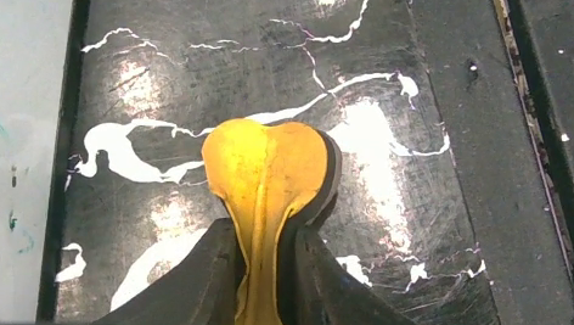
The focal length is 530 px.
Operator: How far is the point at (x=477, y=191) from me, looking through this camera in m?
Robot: 0.164 meters
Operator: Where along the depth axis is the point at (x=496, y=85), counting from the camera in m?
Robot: 0.167 meters
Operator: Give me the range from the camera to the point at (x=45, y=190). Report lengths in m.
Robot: 0.155 meters
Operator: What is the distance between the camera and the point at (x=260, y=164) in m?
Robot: 0.135 meters
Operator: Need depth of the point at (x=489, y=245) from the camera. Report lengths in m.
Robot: 0.162 meters
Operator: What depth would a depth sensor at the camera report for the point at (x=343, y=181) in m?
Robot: 0.161 meters
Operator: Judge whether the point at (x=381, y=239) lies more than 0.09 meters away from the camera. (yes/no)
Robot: yes
